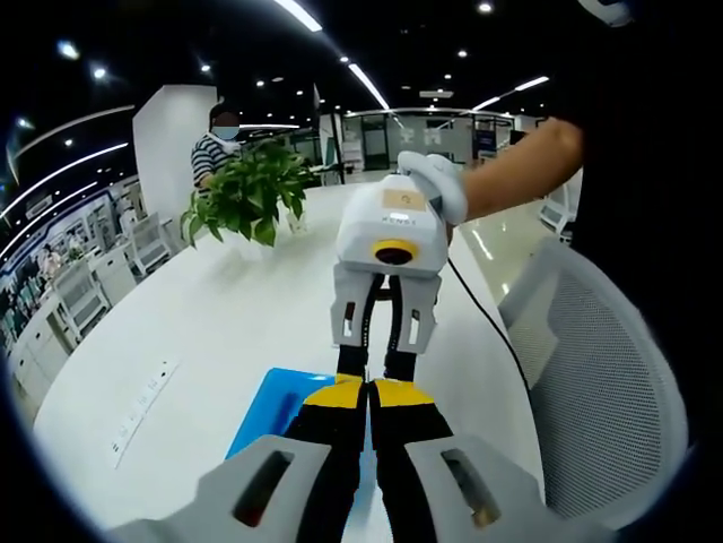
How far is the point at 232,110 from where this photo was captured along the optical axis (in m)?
1.15

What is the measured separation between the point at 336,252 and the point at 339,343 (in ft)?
1.66

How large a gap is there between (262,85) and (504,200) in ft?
15.56

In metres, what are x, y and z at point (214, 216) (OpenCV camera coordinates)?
(-0.397, -0.146, 0.518)

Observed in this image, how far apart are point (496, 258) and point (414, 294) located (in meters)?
2.42

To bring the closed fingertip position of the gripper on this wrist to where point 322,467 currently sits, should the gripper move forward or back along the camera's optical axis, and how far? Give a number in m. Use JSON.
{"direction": "back", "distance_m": 0.070}

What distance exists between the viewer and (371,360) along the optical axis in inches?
13.10

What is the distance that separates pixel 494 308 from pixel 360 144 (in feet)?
20.43

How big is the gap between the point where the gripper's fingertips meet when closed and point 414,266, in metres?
0.08

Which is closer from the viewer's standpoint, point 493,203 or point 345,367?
point 345,367

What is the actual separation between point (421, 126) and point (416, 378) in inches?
250.84

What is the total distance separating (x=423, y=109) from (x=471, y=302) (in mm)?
6312

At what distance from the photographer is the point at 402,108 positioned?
4993 millimetres

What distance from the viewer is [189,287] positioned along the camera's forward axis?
0.57 m

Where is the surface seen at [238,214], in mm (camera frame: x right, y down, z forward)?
(-317, -144, 521)

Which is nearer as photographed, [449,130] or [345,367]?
[345,367]

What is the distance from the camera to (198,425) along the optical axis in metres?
0.22

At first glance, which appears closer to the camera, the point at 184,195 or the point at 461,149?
the point at 184,195

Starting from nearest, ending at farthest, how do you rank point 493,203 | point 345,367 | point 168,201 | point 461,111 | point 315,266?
point 345,367 → point 493,203 → point 315,266 → point 168,201 → point 461,111

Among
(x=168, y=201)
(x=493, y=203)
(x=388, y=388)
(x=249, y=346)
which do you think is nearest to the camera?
(x=388, y=388)

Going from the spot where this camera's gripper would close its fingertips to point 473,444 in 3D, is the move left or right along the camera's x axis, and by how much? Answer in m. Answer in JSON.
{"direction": "right", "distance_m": 0.027}

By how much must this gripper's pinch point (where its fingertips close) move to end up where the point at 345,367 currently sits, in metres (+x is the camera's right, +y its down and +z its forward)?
(-0.019, 0.011, 0.051)

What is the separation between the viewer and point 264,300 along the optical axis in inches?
19.21

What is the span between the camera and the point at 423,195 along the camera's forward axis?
0.14 m

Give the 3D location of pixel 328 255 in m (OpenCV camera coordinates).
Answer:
(-0.107, -0.049, 0.655)

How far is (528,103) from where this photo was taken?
12.128ft

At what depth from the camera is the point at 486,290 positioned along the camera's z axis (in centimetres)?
44.6
